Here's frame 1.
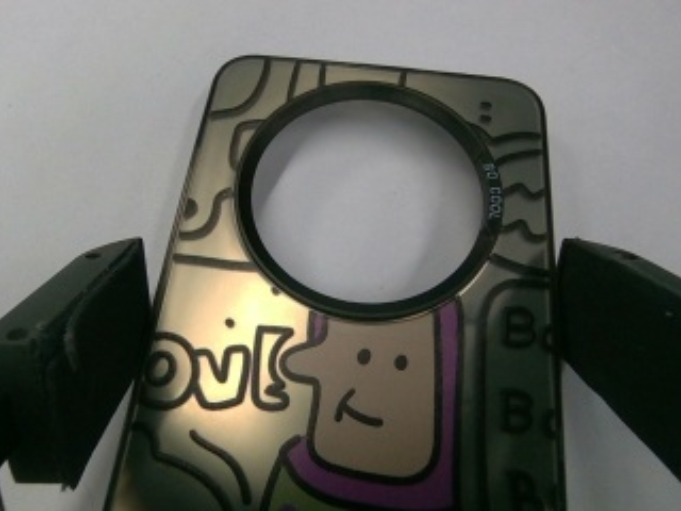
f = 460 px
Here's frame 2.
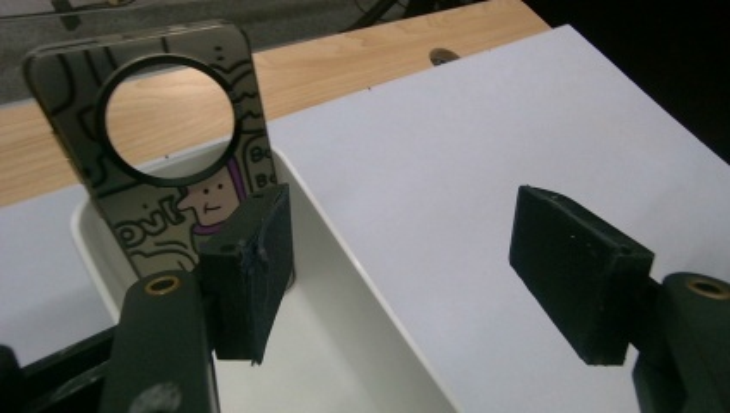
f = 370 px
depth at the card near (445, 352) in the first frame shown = 88 mm
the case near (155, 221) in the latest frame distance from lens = 168 mm
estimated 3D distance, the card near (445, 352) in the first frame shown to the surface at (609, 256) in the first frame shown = 31 mm
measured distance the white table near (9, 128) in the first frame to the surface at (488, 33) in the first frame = 134 mm
